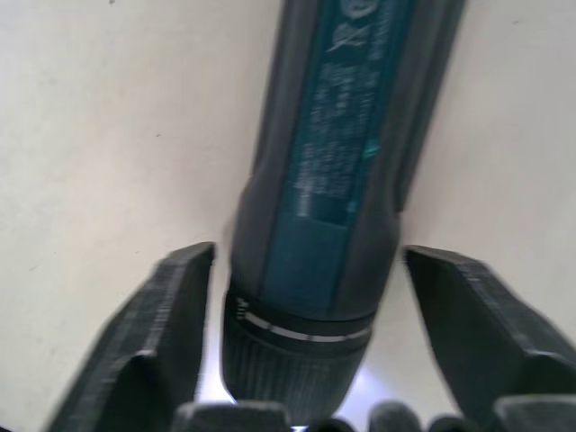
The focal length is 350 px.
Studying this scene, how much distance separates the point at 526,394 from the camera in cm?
6.2

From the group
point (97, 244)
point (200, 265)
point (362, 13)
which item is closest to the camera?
point (362, 13)

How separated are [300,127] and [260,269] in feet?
0.107

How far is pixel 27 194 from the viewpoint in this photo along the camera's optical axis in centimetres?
10.8

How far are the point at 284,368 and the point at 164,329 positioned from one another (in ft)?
0.117

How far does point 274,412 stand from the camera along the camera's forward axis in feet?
0.179

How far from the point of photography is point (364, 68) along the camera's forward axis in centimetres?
6.3

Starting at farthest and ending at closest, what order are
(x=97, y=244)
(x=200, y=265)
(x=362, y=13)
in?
1. (x=97, y=244)
2. (x=200, y=265)
3. (x=362, y=13)

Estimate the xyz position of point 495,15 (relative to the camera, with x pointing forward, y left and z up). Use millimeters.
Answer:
(79, -46, 45)

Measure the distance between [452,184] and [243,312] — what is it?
2.45 inches

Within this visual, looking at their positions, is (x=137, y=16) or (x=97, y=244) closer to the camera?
(x=137, y=16)

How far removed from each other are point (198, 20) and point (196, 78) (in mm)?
13

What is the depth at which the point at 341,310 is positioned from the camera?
0.081 meters

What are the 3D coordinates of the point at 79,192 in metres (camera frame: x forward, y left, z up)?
(0.105, 0.063, 0.007)

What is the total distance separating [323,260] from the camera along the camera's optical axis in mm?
75

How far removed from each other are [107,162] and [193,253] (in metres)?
0.042

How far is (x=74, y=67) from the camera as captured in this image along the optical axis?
3.67 inches

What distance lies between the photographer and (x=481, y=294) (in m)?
0.069

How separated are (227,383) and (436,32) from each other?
0.096 metres

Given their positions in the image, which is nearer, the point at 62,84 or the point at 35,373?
the point at 62,84

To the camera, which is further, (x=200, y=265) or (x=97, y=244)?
(x=97, y=244)

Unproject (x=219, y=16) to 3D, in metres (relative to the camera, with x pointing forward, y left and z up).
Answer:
(0.084, 0.017, 0.047)

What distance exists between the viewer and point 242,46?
86 mm
